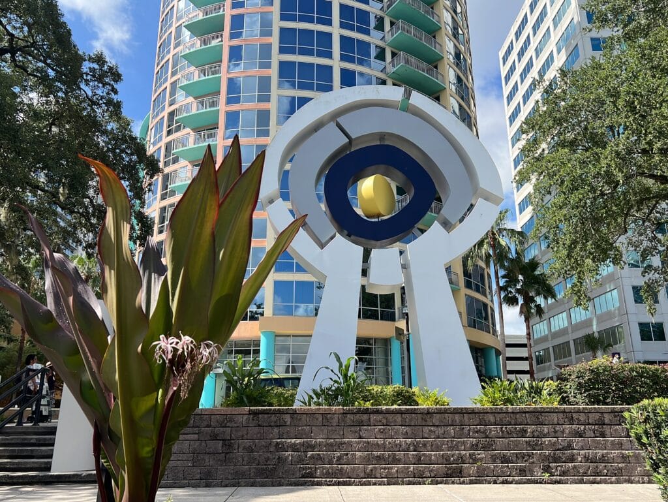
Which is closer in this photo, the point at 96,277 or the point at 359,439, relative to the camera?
the point at 359,439

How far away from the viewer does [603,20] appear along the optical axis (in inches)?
716

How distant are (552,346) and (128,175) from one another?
167 ft

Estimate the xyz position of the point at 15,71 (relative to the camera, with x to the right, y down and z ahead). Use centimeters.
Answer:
(-1107, -623, 1719)

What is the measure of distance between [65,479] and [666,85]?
16.4 metres

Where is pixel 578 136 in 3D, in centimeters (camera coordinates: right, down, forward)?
(858, -403, 1739)

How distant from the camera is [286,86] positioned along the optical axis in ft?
114

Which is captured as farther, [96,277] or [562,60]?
[562,60]

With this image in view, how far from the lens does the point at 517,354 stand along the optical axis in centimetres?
7912

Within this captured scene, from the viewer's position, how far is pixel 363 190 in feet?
47.3

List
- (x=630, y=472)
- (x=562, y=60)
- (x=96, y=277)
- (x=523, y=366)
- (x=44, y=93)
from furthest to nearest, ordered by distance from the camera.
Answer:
(x=523, y=366) > (x=562, y=60) > (x=96, y=277) > (x=44, y=93) > (x=630, y=472)

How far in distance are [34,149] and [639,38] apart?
20.3 metres

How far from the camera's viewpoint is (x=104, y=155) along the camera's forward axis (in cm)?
1733

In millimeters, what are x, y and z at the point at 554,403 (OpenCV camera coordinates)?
(4112, 2843, 9219)

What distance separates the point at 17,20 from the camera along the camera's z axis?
1638cm

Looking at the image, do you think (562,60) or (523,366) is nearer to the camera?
(562,60)

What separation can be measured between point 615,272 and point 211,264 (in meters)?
46.8

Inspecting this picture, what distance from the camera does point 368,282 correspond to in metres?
12.7

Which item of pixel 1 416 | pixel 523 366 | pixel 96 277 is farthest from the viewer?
pixel 523 366

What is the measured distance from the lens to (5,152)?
13734 millimetres

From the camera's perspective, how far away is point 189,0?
39406 millimetres

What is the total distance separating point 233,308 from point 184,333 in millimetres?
284

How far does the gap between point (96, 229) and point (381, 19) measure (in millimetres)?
31043
